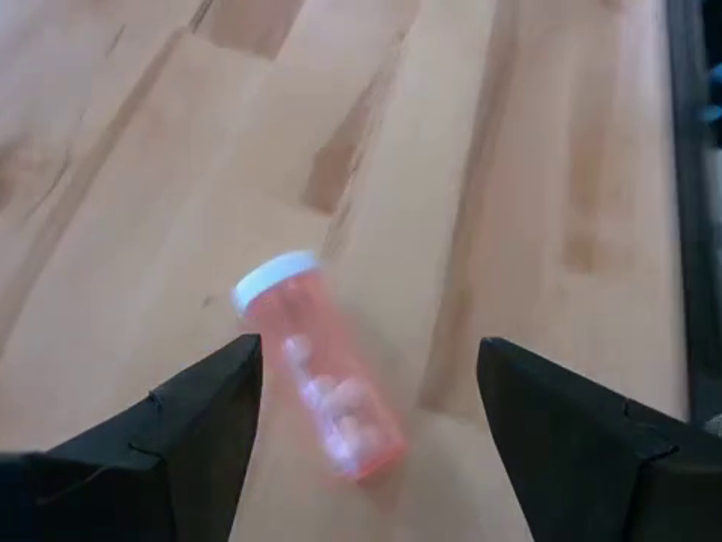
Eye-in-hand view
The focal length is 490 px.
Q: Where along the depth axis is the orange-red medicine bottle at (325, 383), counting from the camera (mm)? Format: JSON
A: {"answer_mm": 147}
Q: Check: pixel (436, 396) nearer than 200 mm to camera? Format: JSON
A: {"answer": true}
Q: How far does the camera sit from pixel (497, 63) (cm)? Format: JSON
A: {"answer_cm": 23.7}
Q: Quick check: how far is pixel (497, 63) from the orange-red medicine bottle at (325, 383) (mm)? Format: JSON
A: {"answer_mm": 178}
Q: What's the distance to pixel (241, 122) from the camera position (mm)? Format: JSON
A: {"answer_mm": 188}
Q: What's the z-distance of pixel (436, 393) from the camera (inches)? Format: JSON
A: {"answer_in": 6.2}
